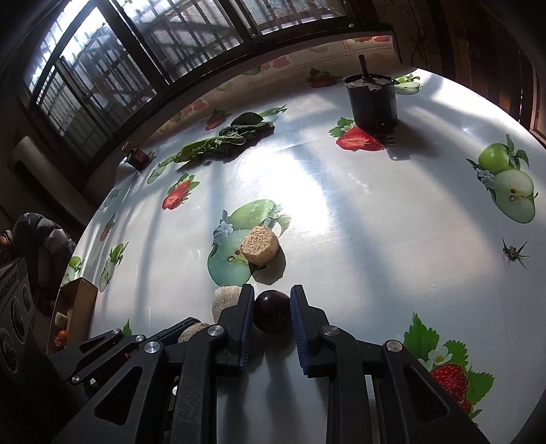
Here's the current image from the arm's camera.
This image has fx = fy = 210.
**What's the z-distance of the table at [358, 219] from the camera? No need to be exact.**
6 in

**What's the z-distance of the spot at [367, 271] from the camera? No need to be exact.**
5 in

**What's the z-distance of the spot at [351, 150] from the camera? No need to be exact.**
8 in

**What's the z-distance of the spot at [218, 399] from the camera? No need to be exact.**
4 in

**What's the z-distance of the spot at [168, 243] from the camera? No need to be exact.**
9 in

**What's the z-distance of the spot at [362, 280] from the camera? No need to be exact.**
5 in

